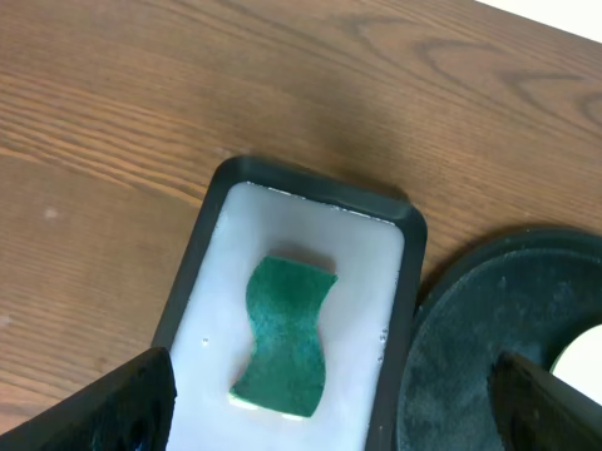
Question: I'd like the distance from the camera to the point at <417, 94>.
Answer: 431 millimeters

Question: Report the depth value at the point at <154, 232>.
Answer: 366 millimeters

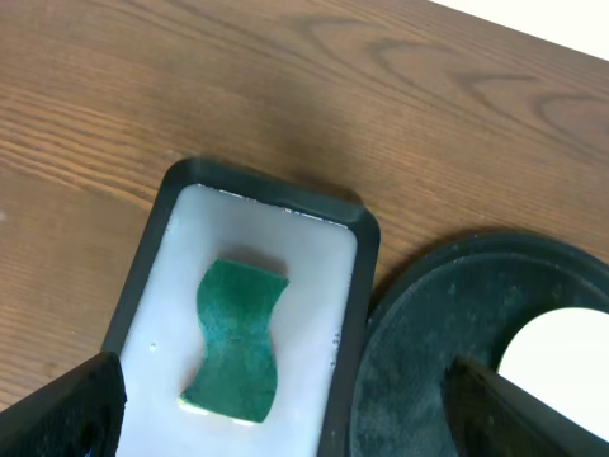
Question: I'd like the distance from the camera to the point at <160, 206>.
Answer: 337 millimeters

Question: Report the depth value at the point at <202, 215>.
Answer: 364 millimeters

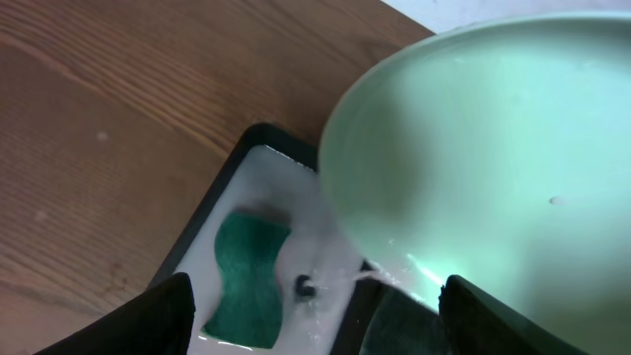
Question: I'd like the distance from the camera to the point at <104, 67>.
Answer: 350 millimeters

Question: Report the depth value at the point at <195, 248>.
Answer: 314 millimeters

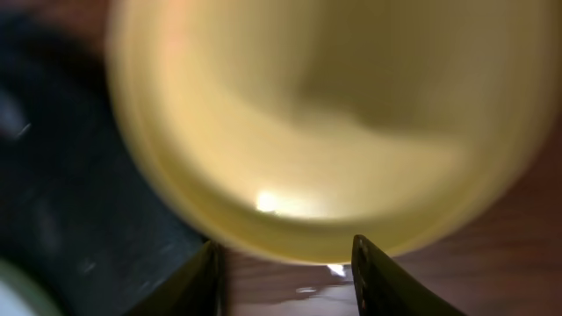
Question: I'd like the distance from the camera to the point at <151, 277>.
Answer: 196 millimeters

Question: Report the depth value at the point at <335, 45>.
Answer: 137 millimeters

